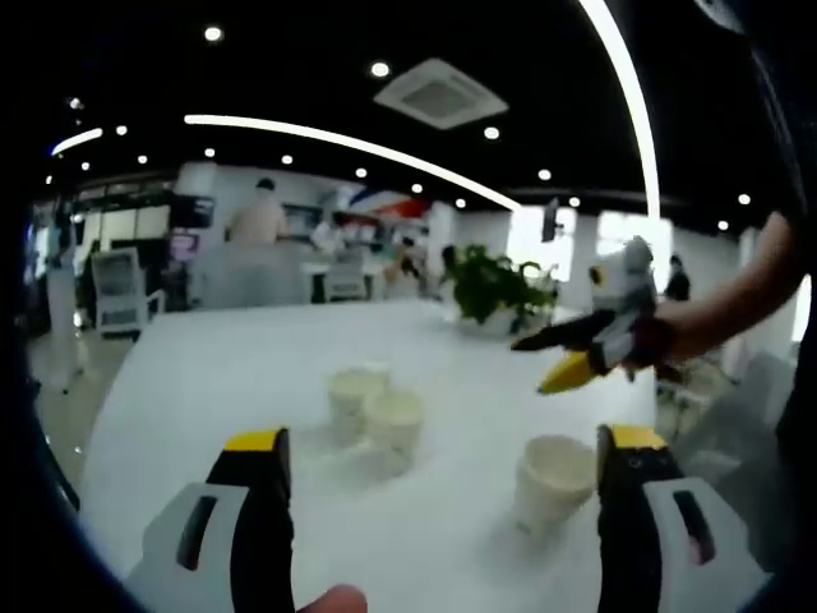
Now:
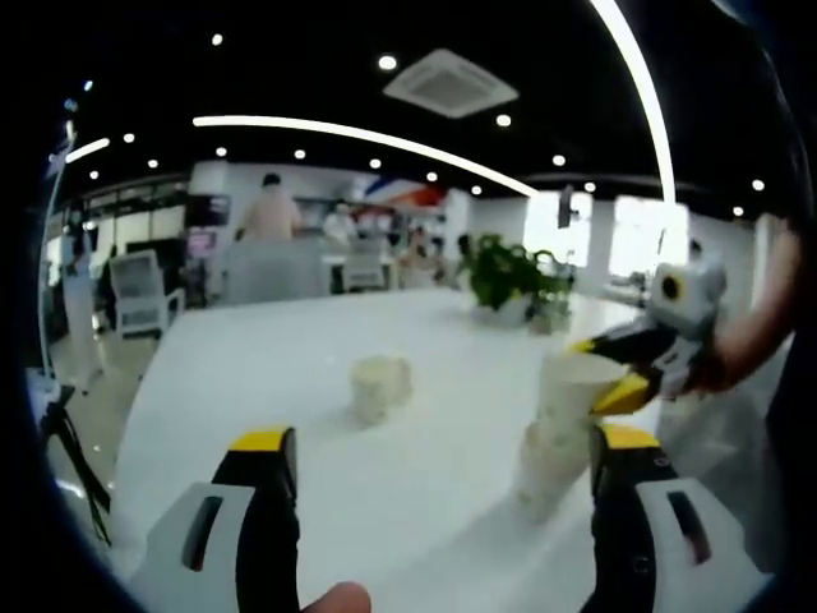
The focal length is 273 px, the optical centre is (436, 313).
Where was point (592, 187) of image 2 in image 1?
[577, 201]
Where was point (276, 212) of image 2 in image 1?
[262, 217]
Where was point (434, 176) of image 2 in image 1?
[419, 188]
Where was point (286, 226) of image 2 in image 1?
[271, 232]
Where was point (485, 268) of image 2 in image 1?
[471, 279]
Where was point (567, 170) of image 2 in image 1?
[552, 185]
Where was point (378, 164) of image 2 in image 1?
[364, 173]
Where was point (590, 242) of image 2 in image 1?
[573, 256]
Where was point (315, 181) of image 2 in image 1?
[301, 188]
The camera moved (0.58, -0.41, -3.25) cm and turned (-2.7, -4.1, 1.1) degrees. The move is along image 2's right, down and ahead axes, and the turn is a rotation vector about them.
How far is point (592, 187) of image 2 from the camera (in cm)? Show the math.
Match in image 1: (577, 201)
Lens distortion: too large to triangulate
Depth: about 441.8 cm
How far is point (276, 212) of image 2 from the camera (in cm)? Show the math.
Match in image 1: (262, 217)
Lens distortion: too large to triangulate
Depth: about 200.2 cm
